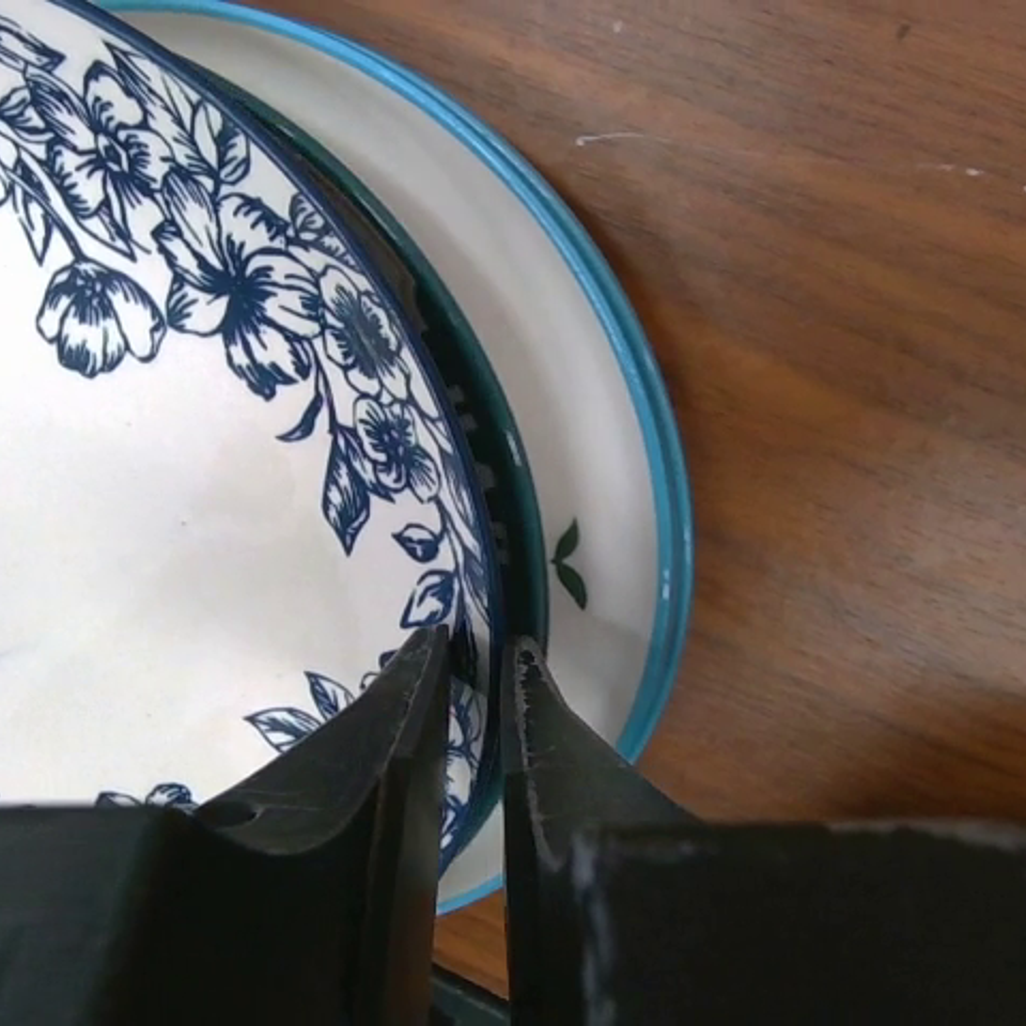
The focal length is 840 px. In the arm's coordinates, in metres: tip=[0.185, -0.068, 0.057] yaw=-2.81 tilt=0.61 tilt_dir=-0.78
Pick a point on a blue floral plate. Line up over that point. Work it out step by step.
Blue floral plate: at (152, 490)
Where the gripper would land: (481, 647)
Offset right in the picture ≈ -0.079 m
Offset up in the picture ≈ 0.021 m
Picture right, in the arm's axes = (cos(yaw), sin(yaw)) = (cos(-2.81), sin(-2.81)) = (-0.946, -0.326)
Picture up, in the arm's axes = (-sin(yaw), cos(yaw)) = (0.326, -0.946)
Move = offset right × picture right + offset up × picture up = -0.079 × (-0.946, -0.326) + 0.021 × (0.326, -0.946) = (0.082, 0.006) m
New position = tip + move = (0.185, -0.068) + (0.082, 0.006) = (0.267, -0.062) m
Length of the move = √(0.082² + 0.006²) = 0.082 m
Lined up before the move (within 0.02 m)? 0.082 ≥ 0.02, so no
